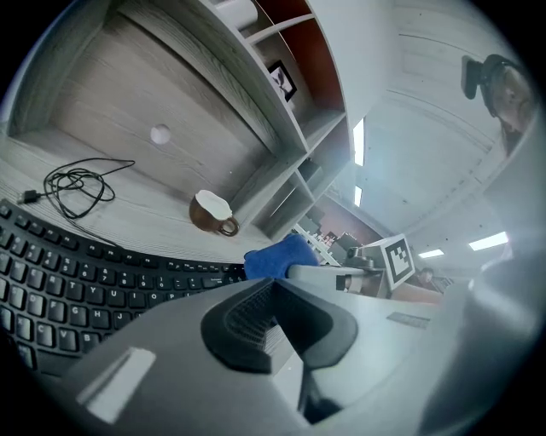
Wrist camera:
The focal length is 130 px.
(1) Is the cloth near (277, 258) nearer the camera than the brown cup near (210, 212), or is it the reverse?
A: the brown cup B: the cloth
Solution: B: the cloth
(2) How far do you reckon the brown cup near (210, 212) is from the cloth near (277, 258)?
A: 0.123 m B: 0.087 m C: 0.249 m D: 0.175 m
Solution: D: 0.175 m
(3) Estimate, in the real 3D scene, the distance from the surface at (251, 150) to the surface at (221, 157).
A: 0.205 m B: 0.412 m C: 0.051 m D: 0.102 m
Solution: D: 0.102 m
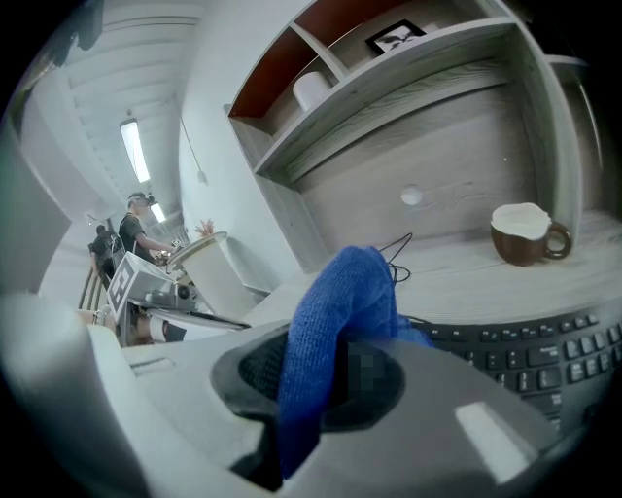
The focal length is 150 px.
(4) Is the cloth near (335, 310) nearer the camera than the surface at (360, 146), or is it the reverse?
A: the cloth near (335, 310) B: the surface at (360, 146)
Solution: A: the cloth near (335, 310)
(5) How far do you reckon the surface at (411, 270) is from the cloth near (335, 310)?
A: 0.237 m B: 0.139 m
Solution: A: 0.237 m
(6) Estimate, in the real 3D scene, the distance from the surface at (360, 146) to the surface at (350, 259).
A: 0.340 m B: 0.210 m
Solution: A: 0.340 m
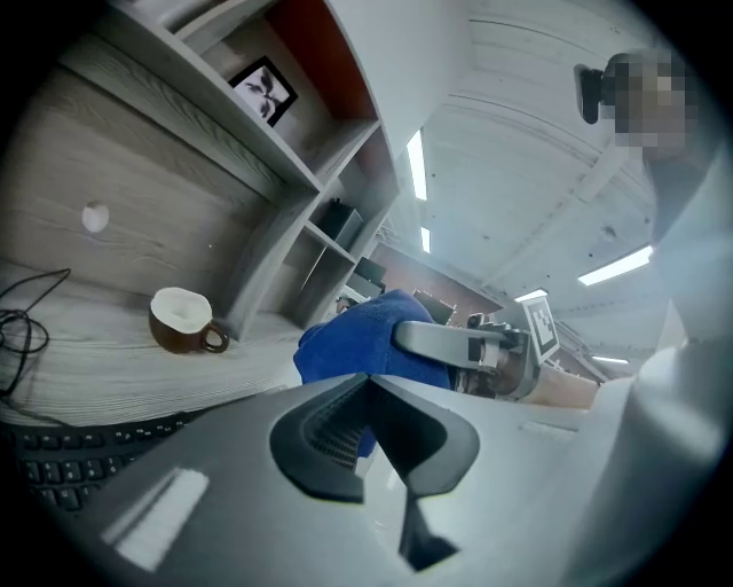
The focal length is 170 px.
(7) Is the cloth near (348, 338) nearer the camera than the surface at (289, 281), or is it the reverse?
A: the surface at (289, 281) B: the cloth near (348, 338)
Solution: B: the cloth near (348, 338)
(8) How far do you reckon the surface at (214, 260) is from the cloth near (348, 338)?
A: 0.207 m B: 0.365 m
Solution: B: 0.365 m
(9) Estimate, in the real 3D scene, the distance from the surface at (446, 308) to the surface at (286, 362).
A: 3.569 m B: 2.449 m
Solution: B: 2.449 m
